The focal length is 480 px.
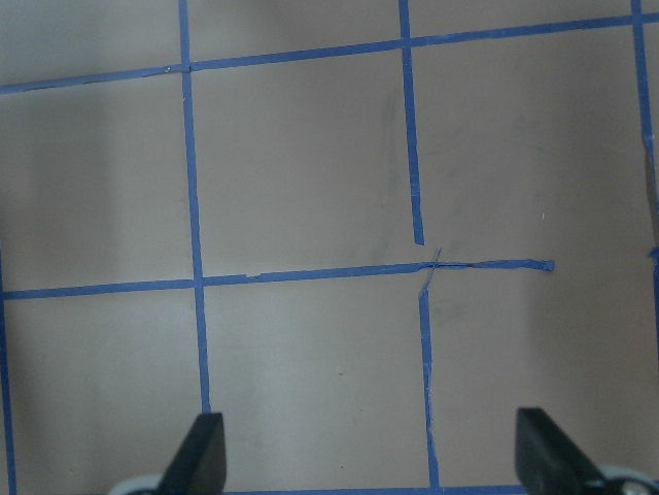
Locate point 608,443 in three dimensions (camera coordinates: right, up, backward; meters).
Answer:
(0.289, -0.203, -0.495)

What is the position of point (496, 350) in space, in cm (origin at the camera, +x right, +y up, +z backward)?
(17.5, -10.7, -50.5)

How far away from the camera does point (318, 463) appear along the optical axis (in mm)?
523

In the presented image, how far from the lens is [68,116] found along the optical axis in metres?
0.547

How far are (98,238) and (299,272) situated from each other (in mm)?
234

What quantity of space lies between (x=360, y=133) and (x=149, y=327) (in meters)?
0.319

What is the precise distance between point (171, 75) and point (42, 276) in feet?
0.900

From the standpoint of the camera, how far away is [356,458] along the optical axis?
519 mm

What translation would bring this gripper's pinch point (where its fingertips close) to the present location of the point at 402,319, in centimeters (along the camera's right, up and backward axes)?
(6.4, -1.7, -35.3)

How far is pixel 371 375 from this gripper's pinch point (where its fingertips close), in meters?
0.366

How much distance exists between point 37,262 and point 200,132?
0.243 meters

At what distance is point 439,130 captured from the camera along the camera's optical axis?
0.508m

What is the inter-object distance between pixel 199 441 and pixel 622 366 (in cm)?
50.3

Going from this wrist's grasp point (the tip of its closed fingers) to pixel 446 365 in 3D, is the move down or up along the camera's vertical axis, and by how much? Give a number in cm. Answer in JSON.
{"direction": "down", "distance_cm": 6.6}

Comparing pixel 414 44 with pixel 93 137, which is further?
pixel 93 137

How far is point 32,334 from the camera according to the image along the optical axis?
1.813 ft

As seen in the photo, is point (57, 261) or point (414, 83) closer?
point (414, 83)

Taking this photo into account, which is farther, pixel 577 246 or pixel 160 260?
pixel 160 260

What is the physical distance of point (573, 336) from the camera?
498 millimetres

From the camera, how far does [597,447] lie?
49.6cm

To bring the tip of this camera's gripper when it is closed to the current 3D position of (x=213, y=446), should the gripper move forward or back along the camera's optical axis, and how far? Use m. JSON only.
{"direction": "back", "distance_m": 0.027}

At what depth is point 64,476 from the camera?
55.0 cm

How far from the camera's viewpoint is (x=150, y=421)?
54.0 cm

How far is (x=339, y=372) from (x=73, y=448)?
0.322 m

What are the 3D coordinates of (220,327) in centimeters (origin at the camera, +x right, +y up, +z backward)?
(-12.2, -8.7, -53.2)
